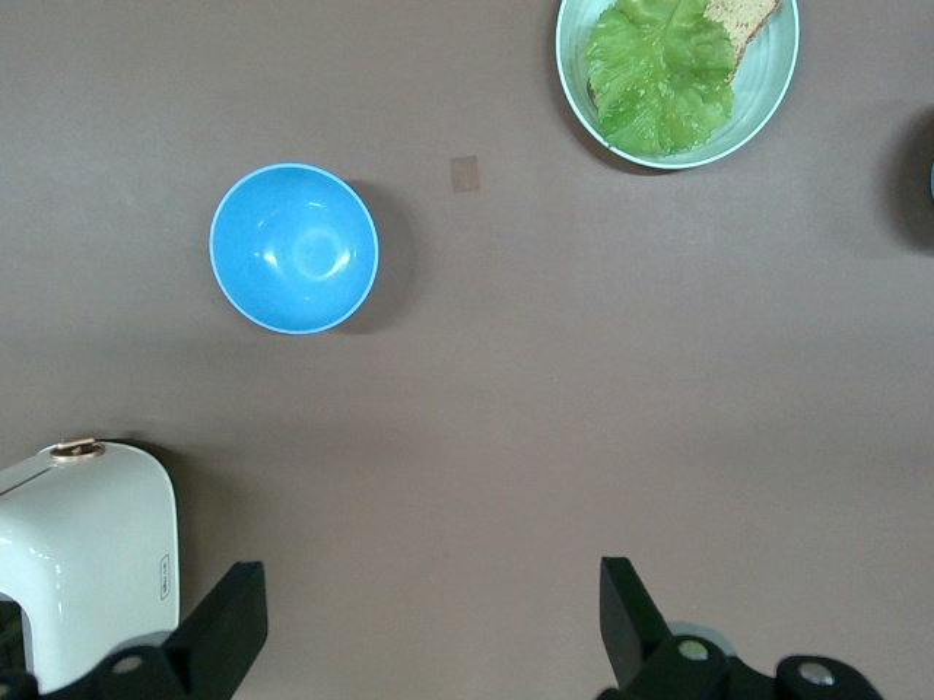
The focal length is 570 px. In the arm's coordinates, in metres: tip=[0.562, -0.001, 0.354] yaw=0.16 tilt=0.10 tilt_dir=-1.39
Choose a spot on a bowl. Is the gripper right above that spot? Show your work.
Bowl: pixel (294, 234)
Spot straight below the gripper: (459, 350)
Gap right in the image ≈ -0.140 m
Gap up in the image ≈ 0.108 m
Image right, in the arm's axes = (cos(yaw), sin(yaw)) = (cos(0.16), sin(0.16)) = (0.987, 0.159)
Image up, in the arm's axes = (-sin(yaw), cos(yaw)) = (-0.159, 0.987)
Move = gap right × image right + gap up × image up = -0.140 × (0.987, 0.159) + 0.108 × (-0.159, 0.987) = (-0.155, 0.084) m
Target = tip + move = (0.562, -0.001) + (-0.155, 0.084) = (0.407, 0.083) m
Length of the move = √((-0.155)² + 0.084²) = 0.176 m
Lined up (within 0.02 m)? 0.176 ≥ 0.02, so no
